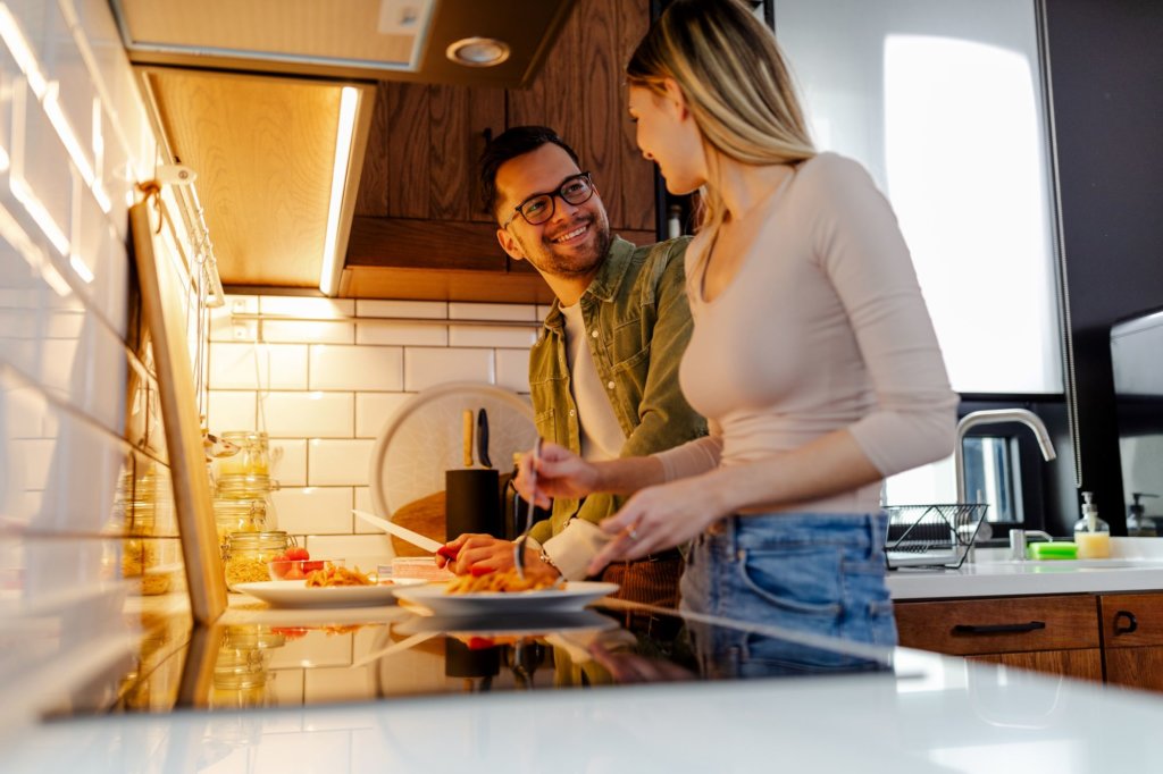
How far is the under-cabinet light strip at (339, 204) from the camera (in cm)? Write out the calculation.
Edges: (352, 86), (325, 294)
Real size across the line of sight ≈ 27.8 cm
Size in the image = √((352 − 325)² + (294 − 86)²) = 210 px
Focal length ≈ 1120 px
Depth = focal length × real size ÷ size in the image = 1120 × 27.8 ÷ 210 = 148.3 cm
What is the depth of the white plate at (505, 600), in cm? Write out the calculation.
Edges: (395, 596), (616, 592)
Real size across the line of sight ≈ 19.6 cm
Size in the image = √((616 − 395)² + (596 − 592)²) = 221 px
Depth = focal length × real size ÷ size in the image = 1120 × 19.6 ÷ 221 = 99.3 cm
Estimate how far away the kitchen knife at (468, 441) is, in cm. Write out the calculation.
Edges: (469, 409), (468, 466)
Real size across the line of sight ≈ 11.3 cm
Size in the image = √((469 − 468)² + (466 − 409)²) = 57 px
Depth = focal length × real size ÷ size in the image = 1120 × 11.3 ÷ 57 = 222.0 cm
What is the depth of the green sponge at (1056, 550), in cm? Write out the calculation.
Edges: (1028, 551), (1077, 550)
Real size across the line of sight ≈ 11.4 cm
Size in the image = √((1077 − 1028)² + (551 − 550)²) = 49 px
Depth = focal length × real size ÷ size in the image = 1120 × 11.4 ÷ 49 = 260.6 cm
